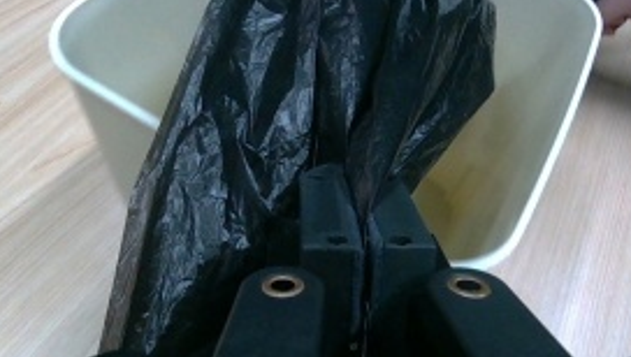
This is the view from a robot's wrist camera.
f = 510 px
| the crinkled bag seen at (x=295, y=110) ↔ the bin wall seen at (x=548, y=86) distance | 14.4 cm |
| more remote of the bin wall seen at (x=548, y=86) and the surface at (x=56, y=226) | the surface at (x=56, y=226) |
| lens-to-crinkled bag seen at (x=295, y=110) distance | 11.4 cm |
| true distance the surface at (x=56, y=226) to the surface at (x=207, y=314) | 21.5 cm |
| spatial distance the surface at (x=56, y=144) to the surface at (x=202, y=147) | 24.1 cm |
